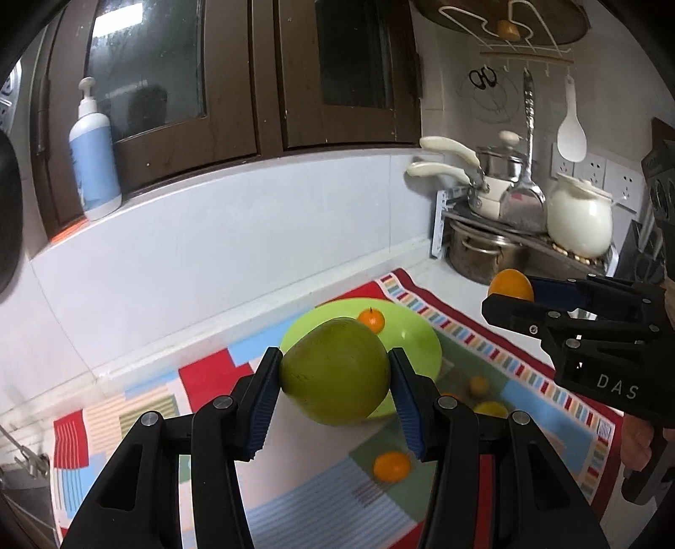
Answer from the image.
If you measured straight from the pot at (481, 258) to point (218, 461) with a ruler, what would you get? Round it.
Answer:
About 53 cm, straight-line.
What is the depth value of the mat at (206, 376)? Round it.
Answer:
32 cm, roughly.
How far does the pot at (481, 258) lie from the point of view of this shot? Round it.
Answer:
I'd say 46 cm.
